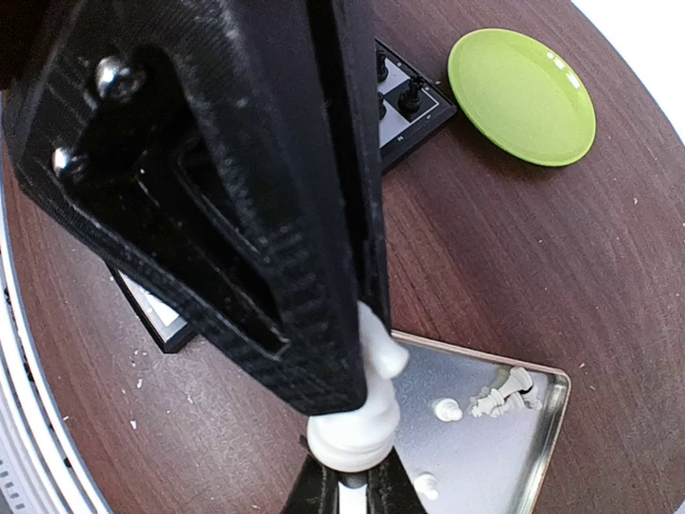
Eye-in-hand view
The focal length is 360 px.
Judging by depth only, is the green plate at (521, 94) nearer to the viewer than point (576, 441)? No
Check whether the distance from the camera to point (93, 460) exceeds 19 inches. No
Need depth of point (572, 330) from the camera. 24.5 centimetres, roughly.
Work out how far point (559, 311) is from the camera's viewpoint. 24.8 centimetres or so.
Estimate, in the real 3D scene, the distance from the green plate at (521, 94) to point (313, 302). 32.3 centimetres or so.
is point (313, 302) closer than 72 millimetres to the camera Yes
